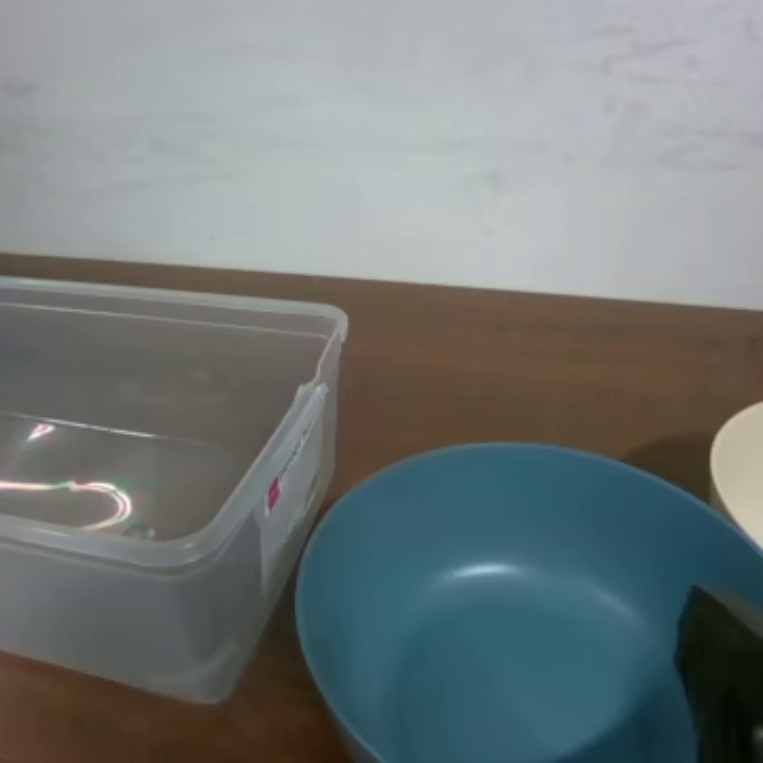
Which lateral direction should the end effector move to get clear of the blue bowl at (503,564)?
Left

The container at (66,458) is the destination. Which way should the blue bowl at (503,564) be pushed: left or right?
Left

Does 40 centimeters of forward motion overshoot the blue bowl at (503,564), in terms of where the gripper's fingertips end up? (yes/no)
Yes

